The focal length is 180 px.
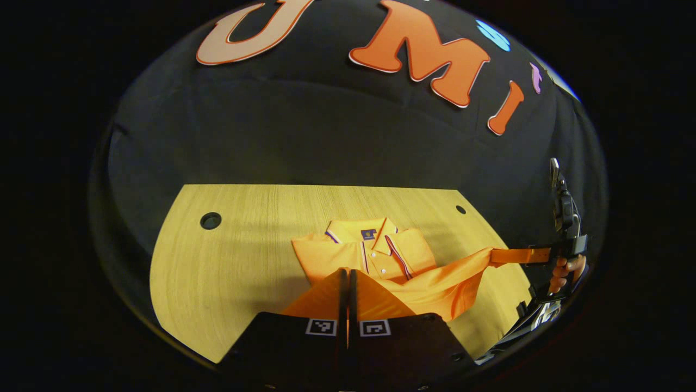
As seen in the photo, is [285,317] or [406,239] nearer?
[285,317]

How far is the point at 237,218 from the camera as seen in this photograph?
34.4cm

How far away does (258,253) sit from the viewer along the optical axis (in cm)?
29.5

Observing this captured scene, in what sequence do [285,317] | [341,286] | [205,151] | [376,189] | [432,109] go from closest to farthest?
[285,317]
[341,286]
[205,151]
[432,109]
[376,189]

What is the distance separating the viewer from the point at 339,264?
31.5 centimetres

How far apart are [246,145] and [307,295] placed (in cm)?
40.9

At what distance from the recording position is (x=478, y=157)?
582 mm

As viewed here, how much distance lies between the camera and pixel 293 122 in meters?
0.351

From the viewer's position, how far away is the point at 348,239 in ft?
1.217

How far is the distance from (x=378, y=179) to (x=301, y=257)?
1.214 feet

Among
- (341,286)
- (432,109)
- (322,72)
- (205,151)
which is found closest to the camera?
(341,286)

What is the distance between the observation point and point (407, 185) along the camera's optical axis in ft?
2.014

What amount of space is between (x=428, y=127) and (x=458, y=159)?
0.244m

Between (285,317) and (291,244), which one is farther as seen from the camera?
(291,244)

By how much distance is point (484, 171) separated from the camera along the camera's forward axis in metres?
0.686

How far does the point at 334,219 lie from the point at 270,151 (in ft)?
0.826

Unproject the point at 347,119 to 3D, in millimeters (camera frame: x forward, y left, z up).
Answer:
(377, 1, 214)

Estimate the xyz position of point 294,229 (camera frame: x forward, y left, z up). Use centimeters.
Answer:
(36.9, 11.8, -7.8)

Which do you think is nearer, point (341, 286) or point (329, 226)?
point (341, 286)

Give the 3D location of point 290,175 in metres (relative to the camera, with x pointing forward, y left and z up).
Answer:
(0.463, 0.160, 0.073)

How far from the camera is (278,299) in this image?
0.232 meters

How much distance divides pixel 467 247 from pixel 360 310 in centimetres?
53.2

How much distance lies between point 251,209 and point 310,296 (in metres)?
0.353
